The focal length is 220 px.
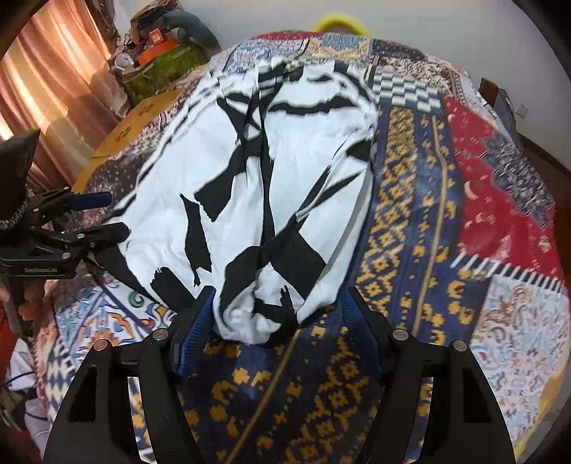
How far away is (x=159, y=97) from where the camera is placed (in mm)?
659

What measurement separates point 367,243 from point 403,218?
0.032 metres

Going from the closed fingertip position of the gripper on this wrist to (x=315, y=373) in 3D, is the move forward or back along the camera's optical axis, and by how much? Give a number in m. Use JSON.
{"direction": "back", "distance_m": 0.029}

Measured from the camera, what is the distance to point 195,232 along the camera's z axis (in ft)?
0.452

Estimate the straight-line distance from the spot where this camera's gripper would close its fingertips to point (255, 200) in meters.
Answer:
0.061

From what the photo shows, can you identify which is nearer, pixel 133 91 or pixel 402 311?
pixel 402 311

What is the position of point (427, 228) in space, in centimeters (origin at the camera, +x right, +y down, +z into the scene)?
(9.9, -0.6, 12.3)

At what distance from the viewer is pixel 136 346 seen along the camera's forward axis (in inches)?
2.50

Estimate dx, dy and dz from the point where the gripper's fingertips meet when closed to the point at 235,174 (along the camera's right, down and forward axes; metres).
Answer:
(-0.029, -0.078, 0.011)

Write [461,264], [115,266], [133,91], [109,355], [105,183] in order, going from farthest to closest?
[133,91]
[105,183]
[115,266]
[461,264]
[109,355]

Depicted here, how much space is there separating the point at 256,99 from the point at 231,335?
0.183 meters

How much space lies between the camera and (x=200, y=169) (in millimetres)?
156

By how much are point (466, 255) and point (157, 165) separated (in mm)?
277

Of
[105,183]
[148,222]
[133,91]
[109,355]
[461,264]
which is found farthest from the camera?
[133,91]

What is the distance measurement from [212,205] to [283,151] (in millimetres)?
61

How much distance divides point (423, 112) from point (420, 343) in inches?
8.83

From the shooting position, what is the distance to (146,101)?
2.259 feet

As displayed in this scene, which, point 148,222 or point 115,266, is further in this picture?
point 148,222

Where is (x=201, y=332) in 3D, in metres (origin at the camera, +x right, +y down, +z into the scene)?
(-0.031, 0.038, 0.080)

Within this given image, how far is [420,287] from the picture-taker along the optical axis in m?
0.112

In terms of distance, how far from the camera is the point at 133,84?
1.085 m

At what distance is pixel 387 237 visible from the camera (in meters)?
0.131

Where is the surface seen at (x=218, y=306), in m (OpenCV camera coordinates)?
(-0.029, 0.033, 0.101)

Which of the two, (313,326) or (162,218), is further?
(162,218)

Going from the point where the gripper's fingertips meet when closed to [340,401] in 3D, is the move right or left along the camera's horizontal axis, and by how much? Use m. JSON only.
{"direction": "right", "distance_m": 0.031}

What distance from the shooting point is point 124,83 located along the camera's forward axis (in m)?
1.091

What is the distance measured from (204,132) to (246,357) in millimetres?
175
